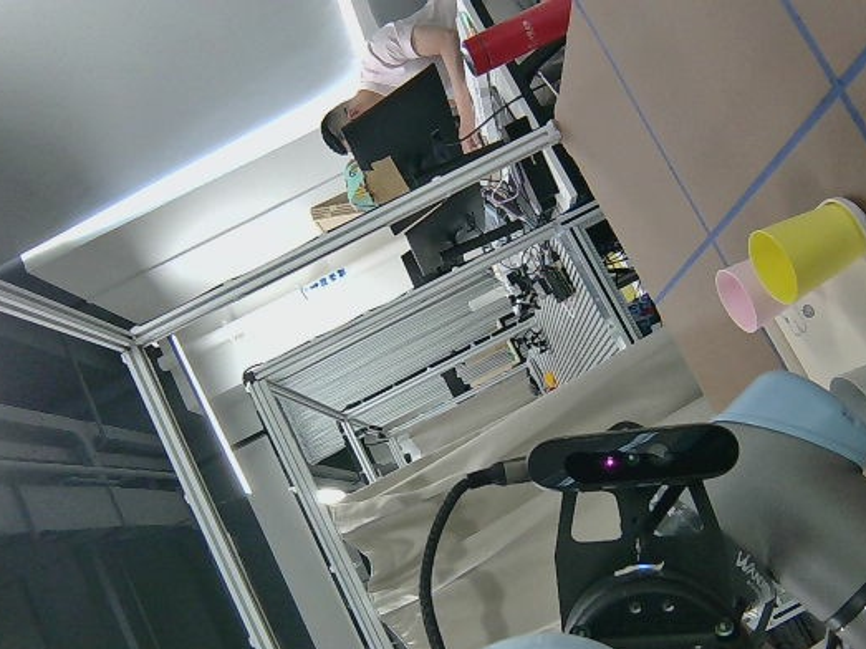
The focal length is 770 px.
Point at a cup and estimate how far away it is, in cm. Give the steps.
Location: (808, 247)
Edge pixels: (787, 219), (826, 278)
Apparent span = sqrt((826 - 787)**2 + (278 - 219)**2) = 71 px
Physical span ~ 6.5 cm
Distance from the camera = focal length * physical span / apparent span = 770 * 6.5 / 71 = 70.5 cm
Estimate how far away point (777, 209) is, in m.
0.832
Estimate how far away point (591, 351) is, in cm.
242.5
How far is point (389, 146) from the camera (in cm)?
223.9
